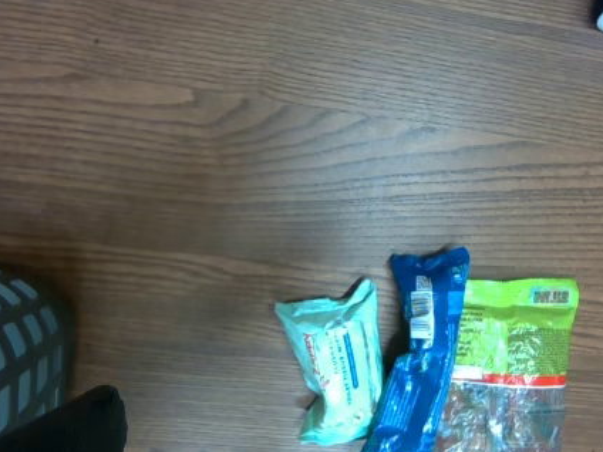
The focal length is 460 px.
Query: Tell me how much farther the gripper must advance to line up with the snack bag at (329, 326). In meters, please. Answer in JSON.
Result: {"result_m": 0.211}
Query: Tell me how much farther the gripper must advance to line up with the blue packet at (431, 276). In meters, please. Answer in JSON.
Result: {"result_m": 0.237}
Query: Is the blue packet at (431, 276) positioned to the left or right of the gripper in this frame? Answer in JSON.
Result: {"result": "right"}
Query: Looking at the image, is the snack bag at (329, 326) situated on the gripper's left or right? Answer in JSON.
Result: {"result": "left"}
